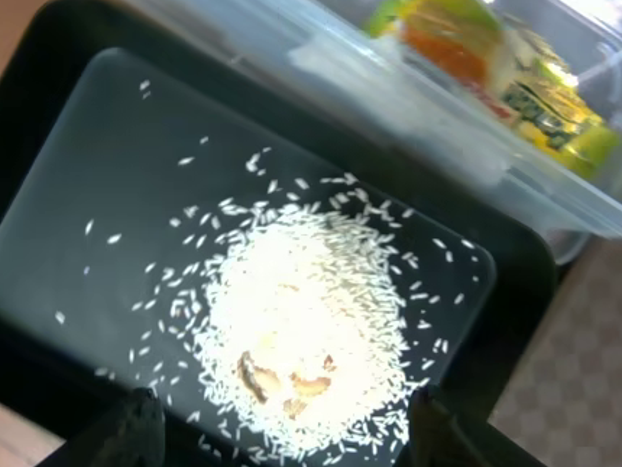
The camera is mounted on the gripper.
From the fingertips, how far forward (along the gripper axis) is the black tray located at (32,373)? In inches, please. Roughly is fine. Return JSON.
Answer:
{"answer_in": 5}
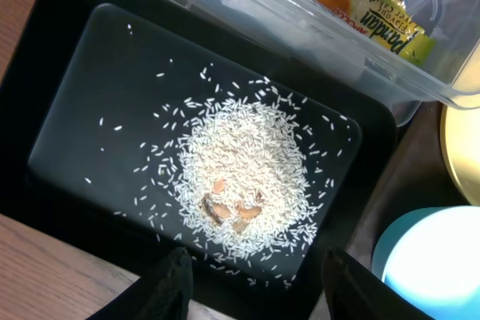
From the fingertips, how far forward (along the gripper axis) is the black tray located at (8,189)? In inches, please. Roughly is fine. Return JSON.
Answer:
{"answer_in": 5}
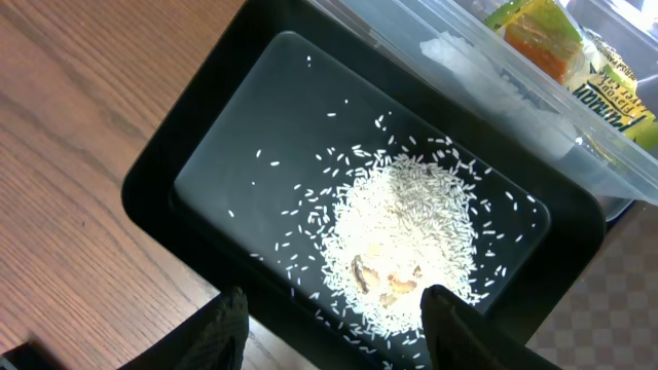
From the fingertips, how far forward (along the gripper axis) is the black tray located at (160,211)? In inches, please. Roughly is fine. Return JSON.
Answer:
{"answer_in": 6}
